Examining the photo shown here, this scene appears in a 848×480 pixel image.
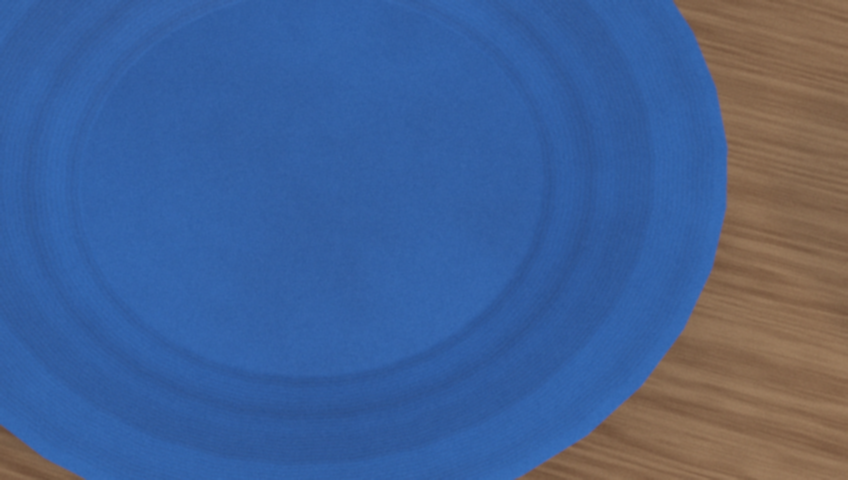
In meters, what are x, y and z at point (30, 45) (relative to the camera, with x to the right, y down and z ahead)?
(-0.098, -0.049, 0.382)

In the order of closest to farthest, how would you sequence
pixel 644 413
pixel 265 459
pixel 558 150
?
pixel 265 459
pixel 644 413
pixel 558 150

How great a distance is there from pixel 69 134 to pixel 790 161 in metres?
0.180

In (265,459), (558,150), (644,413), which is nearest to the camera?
(265,459)

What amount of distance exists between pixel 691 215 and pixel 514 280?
0.144ft

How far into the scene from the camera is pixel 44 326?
342 mm

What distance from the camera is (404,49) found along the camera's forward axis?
39.6cm

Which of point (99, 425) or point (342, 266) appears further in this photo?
point (342, 266)

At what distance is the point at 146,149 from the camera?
37.7 cm

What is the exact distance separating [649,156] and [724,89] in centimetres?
4.2

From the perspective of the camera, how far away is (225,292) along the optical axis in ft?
1.173

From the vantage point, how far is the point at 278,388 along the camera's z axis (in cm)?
34.3

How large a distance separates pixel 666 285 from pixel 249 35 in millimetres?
129

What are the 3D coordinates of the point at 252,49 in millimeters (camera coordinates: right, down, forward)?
(-44, -49, 394)

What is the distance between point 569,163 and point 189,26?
10.6cm

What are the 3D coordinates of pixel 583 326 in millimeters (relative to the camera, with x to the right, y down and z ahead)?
(36, 20, 345)

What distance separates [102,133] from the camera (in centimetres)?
37.9

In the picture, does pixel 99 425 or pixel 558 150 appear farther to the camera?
pixel 558 150

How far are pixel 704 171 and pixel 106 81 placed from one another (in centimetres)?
15.0

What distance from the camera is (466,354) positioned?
348mm

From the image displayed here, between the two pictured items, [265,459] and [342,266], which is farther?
[342,266]

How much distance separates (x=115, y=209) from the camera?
1.208ft

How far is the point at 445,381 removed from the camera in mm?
343
